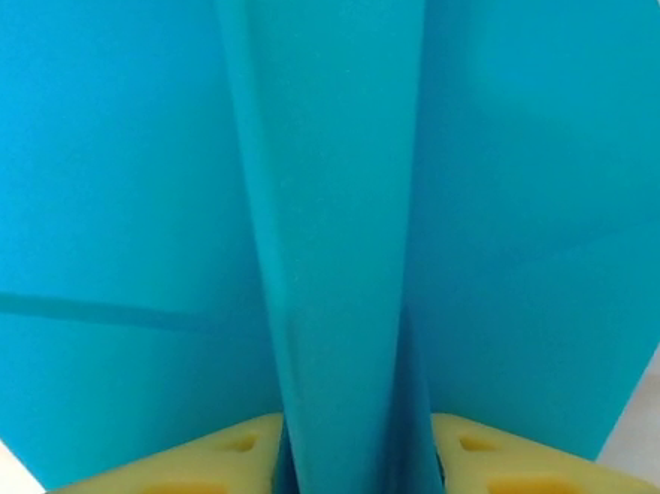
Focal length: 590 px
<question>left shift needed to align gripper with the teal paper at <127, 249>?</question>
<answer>Yes</answer>
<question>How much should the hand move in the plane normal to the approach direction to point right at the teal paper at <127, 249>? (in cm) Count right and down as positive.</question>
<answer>(-3.9, -2.5)</answer>
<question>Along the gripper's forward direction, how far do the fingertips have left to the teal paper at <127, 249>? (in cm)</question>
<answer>1.8</answer>
